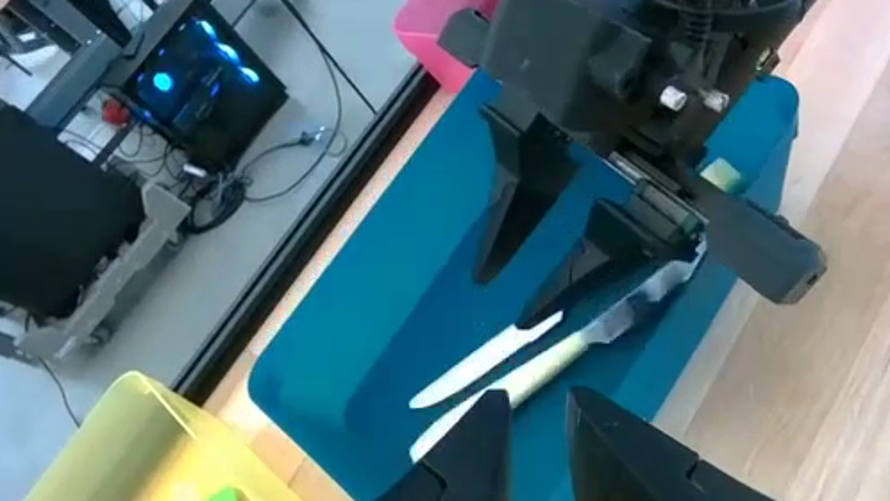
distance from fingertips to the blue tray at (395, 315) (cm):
27
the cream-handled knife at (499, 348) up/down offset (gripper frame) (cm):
down: 8
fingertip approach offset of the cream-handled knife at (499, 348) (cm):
20
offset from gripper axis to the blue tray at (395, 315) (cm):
left: 6, down: 8
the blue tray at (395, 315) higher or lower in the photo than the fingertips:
higher
